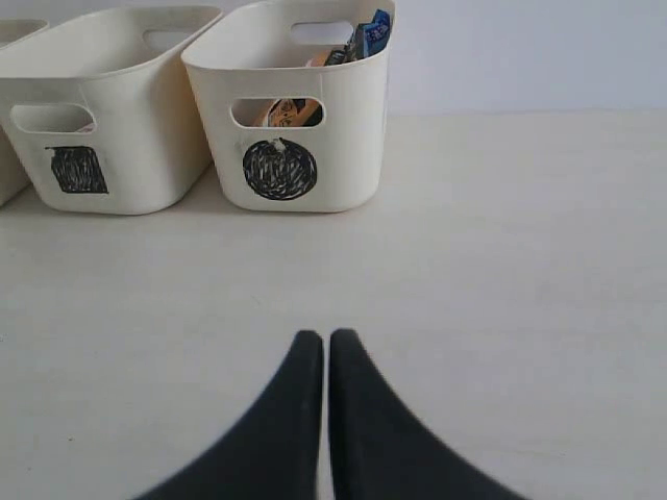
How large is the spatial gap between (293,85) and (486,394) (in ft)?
0.85

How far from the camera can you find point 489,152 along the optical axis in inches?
22.20

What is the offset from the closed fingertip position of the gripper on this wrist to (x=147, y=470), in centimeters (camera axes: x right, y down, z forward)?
(-10.2, 10.3, 16.8)

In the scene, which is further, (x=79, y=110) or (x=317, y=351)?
(x=79, y=110)

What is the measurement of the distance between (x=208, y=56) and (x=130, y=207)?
0.16 m

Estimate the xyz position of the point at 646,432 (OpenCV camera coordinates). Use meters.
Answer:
(0.174, 0.113, 0.285)

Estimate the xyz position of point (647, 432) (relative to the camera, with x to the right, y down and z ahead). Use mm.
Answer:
(174, 113, 285)

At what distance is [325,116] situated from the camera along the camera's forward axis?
419 millimetres

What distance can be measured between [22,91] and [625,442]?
0.50 m

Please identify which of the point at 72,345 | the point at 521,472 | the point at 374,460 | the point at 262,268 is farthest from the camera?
the point at 262,268

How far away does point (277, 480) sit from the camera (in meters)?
0.06

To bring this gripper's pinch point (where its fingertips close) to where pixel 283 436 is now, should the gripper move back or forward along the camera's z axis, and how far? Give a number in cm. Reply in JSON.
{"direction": "back", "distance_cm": 4.7}

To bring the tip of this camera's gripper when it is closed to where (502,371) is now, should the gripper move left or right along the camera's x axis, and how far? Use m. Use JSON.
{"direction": "right", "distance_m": 0.108}

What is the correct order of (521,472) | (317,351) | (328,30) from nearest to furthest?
(317,351)
(521,472)
(328,30)

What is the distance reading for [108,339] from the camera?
0.37m

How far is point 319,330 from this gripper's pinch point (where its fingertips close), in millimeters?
249

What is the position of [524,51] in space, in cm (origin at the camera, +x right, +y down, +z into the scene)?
(22.6, -20.7, 60.5)

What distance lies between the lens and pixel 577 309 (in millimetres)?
364

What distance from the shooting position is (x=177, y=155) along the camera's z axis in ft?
1.64

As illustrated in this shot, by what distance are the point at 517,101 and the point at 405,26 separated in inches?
6.60

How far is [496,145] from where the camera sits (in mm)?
576

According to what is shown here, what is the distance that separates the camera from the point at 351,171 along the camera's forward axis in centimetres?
45.9

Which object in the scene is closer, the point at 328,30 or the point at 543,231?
the point at 543,231

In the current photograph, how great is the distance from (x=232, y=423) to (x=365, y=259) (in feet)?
0.56

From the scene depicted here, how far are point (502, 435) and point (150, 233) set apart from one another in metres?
0.34

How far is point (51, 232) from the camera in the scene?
0.49m

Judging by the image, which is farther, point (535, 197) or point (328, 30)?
point (328, 30)
